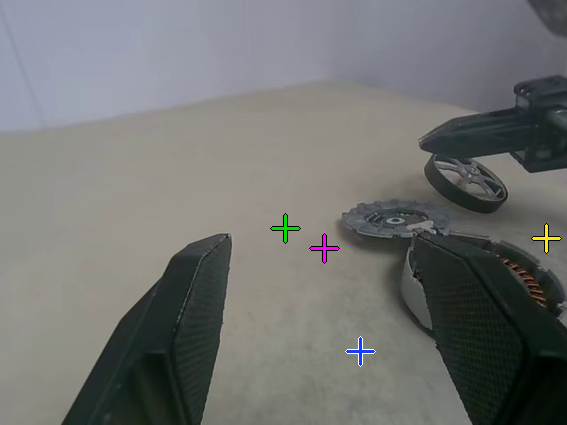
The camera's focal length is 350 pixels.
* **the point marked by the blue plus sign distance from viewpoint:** 8 in.
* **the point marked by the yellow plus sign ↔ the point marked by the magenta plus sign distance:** 7 in.
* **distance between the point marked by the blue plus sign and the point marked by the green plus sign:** 5 in.
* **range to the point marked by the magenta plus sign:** 11 in.
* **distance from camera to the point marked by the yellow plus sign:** 11 in.
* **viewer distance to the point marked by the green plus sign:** 12 in.
